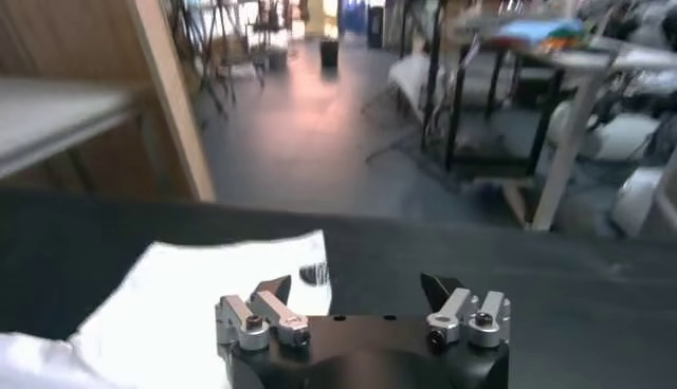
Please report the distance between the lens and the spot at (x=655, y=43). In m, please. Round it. approximately 1.8 metres
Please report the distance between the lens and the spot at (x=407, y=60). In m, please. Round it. approximately 3.0 metres
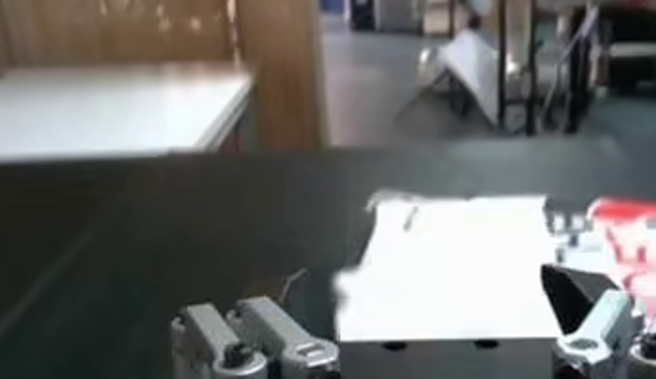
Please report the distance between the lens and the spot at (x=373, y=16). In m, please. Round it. approximately 6.4 metres
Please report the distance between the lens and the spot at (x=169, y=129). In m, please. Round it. approximately 0.9 metres
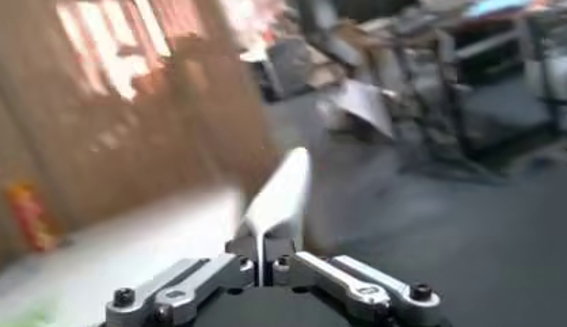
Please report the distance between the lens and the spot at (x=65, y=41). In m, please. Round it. approximately 1.2 metres
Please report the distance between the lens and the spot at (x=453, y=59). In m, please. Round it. approximately 3.9 metres
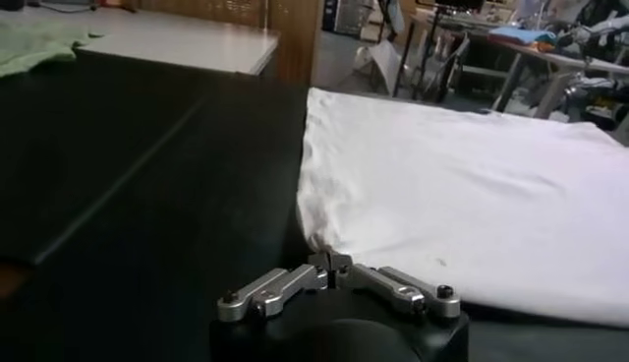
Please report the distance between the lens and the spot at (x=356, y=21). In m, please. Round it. approximately 5.8 metres
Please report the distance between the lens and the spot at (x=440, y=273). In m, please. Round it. approximately 0.3 metres
